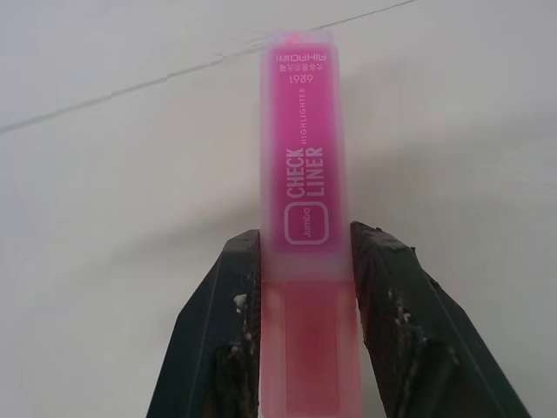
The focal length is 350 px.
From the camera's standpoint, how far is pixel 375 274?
0.076 metres

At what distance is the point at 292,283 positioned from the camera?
9.2 centimetres

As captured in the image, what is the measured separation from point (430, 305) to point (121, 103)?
161mm

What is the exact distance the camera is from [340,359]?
3.60 inches

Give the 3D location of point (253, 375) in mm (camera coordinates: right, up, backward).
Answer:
(-5, -33, -67)

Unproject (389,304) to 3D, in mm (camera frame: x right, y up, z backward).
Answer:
(22, -19, -69)

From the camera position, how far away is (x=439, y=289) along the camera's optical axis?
0.223ft

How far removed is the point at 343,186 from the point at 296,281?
0.099 feet

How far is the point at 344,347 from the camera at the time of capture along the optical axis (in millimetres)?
92

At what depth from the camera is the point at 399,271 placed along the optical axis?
0.233ft

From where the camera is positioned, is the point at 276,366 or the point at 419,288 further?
the point at 276,366

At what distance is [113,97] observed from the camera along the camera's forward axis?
0.549ft

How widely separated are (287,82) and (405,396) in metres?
0.089

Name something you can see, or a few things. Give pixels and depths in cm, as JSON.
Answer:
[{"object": "highlighter", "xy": [304, 173], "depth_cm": 9.8}]

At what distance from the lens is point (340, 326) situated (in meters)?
0.092

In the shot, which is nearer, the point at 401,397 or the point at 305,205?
the point at 401,397

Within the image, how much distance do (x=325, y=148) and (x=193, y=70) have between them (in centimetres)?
9.2
